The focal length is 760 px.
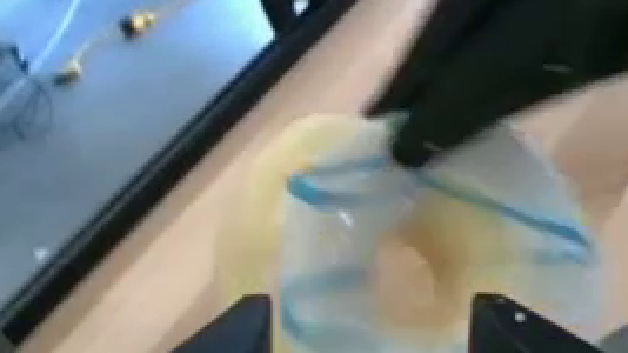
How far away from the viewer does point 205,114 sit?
59.3 centimetres

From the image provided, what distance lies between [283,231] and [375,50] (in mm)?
465

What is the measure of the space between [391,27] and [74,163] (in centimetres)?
263.1

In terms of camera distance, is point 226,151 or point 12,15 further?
point 12,15

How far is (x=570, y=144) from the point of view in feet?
1.375

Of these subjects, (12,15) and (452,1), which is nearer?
(452,1)

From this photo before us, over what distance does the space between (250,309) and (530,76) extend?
73 millimetres

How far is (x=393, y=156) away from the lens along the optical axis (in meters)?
0.157

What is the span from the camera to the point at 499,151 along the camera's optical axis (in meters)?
0.160

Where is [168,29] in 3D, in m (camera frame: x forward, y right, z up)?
(3.696, -0.709, 0.709)

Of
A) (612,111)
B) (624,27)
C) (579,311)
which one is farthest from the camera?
(612,111)

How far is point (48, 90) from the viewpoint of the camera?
3726 millimetres

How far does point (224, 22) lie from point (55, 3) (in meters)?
1.725

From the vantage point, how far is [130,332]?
44.2 cm

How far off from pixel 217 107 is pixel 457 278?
45.6 centimetres

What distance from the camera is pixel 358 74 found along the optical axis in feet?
1.891

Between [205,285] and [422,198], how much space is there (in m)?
0.311

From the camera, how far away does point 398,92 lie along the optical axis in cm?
15.6

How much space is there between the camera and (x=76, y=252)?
19.78 inches

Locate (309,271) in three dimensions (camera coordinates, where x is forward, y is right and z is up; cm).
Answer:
(14.4, -0.1, -1.8)

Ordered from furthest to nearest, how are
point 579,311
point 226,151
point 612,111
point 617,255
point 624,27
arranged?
point 226,151
point 612,111
point 617,255
point 579,311
point 624,27

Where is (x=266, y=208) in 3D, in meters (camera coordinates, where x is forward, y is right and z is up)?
(0.149, -0.009, -0.006)
